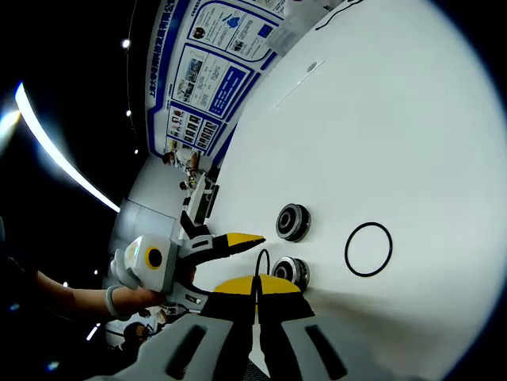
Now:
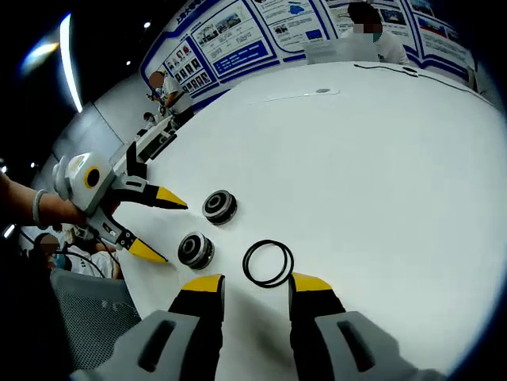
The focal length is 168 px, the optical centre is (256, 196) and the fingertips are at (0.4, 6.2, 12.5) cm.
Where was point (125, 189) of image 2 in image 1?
[194, 252]
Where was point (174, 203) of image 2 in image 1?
[250, 241]
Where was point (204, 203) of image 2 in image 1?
[276, 226]
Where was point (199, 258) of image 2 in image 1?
[296, 281]
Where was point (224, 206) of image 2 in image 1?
[297, 219]
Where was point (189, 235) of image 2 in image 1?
[277, 264]
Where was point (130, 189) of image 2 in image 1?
[199, 250]
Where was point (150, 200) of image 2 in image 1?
[225, 250]
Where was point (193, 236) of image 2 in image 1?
[281, 263]
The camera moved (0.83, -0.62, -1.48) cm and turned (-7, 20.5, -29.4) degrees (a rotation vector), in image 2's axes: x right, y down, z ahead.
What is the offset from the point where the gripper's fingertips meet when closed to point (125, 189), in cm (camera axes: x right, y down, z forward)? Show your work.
In image 1: (194, 252)
Lens distortion: too large to triangulate
Depth ~ 17.8 cm
Right of the camera ~ -17.8 cm
Down from the camera ~ -1.0 cm
From the fingertips = (right, down, depth) - fingertips = (-17.8, -1.0, 17.8) - (0.4, 6.2, 12.5) = (-18.2, -7.2, 5.3) cm
Between the fingers? no
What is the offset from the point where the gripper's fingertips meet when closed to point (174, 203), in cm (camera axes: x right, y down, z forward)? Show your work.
In image 1: (250, 241)
Lens distortion: small
With the camera's turn undone = (250, 241) rotated by (7, -20.5, 29.4) degrees = (171, 198)
Parallax in y = 198 - 203 = -5 px, too small to triangulate
Depth ~ 20.8 cm
Right of the camera ~ -11.0 cm
Down from the camera ~ 0.9 cm
From the fingertips = (right, down, depth) - fingertips = (-11.0, 0.9, 20.8) - (0.4, 6.2, 12.5) = (-11.4, -5.3, 8.3) cm
Between the fingers? no
